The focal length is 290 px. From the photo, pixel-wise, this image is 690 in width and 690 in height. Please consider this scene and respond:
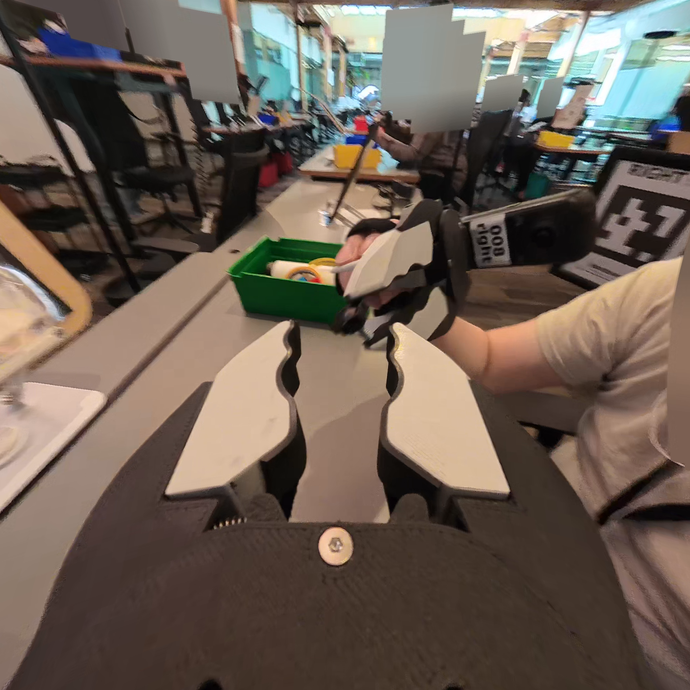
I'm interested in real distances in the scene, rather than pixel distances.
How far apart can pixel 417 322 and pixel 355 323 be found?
5.4cm

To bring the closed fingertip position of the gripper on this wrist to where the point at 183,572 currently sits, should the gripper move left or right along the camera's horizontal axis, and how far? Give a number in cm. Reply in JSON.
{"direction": "left", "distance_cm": 2.5}

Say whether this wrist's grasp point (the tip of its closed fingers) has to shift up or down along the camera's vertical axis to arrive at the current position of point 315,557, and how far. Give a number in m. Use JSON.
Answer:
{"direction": "down", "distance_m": 0.044}

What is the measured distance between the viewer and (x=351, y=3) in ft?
15.096

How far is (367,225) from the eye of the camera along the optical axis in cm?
20.2

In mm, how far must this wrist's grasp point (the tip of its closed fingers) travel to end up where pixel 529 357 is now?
367

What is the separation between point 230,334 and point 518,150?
4.834m

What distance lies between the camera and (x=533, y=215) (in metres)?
0.199

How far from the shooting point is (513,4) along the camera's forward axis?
452.0 centimetres

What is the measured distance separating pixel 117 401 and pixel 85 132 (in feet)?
7.960

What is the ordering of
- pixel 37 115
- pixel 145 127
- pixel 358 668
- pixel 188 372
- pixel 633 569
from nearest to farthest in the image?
pixel 358 668
pixel 633 569
pixel 188 372
pixel 145 127
pixel 37 115

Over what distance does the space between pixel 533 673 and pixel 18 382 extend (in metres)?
0.597

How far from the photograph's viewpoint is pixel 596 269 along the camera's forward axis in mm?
742

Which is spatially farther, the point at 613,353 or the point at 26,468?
the point at 26,468

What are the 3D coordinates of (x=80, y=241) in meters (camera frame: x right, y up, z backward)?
(-2.401, 0.942, -2.630)

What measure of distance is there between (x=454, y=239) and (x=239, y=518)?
225 millimetres

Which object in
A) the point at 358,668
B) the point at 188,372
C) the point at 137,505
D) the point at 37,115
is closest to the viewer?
the point at 358,668

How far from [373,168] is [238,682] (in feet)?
7.316

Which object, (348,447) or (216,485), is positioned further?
(348,447)

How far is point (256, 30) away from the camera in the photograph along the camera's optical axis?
4.957 metres

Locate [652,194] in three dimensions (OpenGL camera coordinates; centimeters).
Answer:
(64.8, 31.7, -61.0)

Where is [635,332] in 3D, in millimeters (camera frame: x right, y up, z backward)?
(325, 14, -324)

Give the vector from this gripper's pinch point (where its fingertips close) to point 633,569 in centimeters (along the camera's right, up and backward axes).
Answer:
(31.6, -25.4, -17.2)

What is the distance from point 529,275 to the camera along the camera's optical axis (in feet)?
7.952

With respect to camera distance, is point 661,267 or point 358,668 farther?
point 661,267

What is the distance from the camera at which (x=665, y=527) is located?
29.2 centimetres

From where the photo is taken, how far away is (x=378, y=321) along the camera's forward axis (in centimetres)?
20.9
